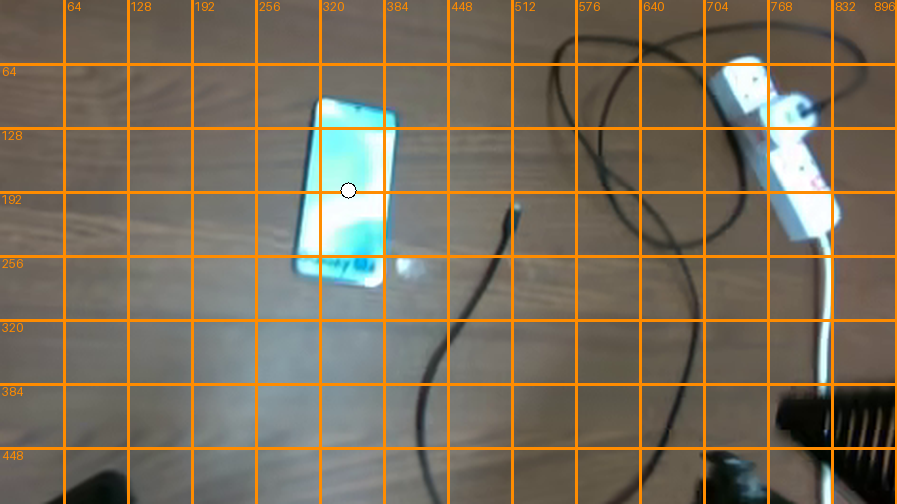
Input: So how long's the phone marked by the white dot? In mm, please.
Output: around 159 millimeters
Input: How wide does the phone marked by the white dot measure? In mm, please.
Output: around 74 millimeters
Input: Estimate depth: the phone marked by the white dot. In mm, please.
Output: around 526 millimeters
